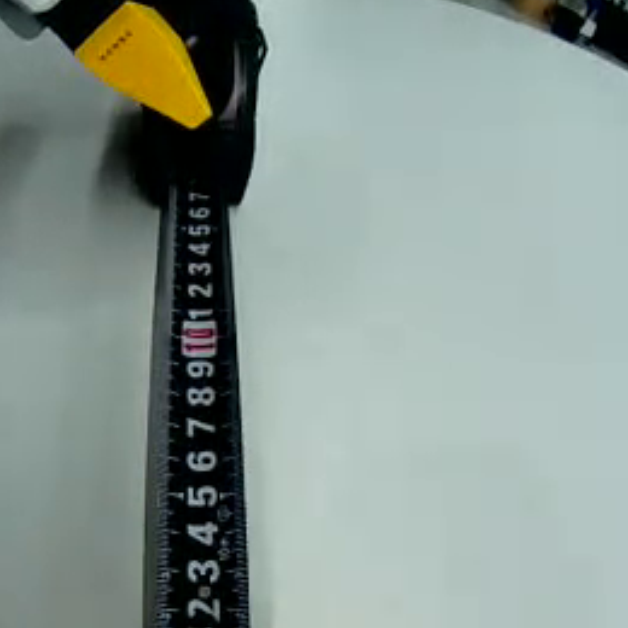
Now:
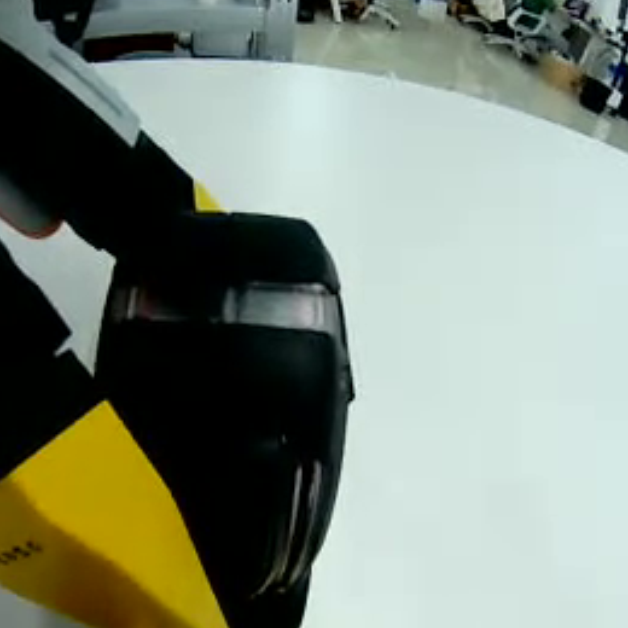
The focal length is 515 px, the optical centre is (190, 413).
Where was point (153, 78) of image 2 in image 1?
out of view
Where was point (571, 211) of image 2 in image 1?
[473, 54]
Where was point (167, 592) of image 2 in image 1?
[182, 73]
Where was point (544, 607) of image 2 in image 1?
[438, 219]
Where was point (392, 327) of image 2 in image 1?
[315, 91]
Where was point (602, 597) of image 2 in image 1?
[489, 227]
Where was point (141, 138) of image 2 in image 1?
out of view
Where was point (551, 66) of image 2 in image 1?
out of view
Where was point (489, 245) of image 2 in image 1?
[394, 62]
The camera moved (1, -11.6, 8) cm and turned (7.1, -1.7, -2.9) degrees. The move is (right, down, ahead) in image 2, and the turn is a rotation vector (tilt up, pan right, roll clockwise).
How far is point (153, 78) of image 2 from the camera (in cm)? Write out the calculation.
Same point in image 1: out of view, so can't triangulate
Depth by eye ≈ 34.4 cm
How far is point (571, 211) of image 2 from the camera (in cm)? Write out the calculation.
Same point in image 1: (473, 54)
Lens distortion: too large to triangulate
Depth by eye ≈ 25.2 cm
